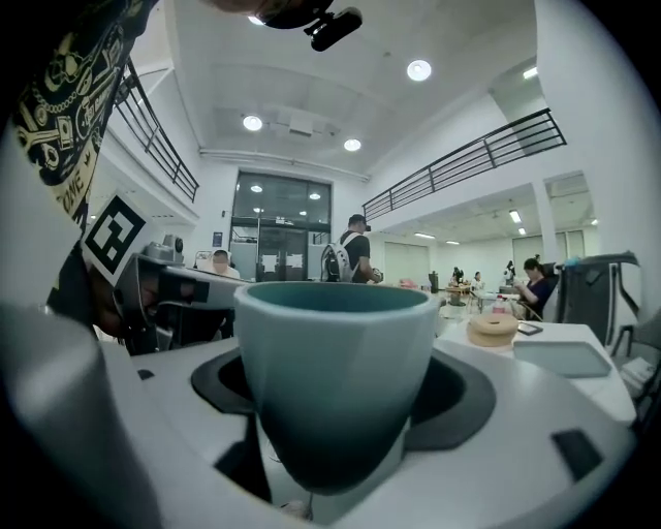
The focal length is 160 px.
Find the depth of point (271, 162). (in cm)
468.8 cm.
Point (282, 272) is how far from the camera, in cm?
505.1 cm.
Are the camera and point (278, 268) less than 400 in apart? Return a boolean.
True
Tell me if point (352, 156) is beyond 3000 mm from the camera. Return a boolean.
True
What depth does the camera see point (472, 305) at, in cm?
405.0 cm.
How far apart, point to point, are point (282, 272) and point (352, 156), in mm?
4899 mm.
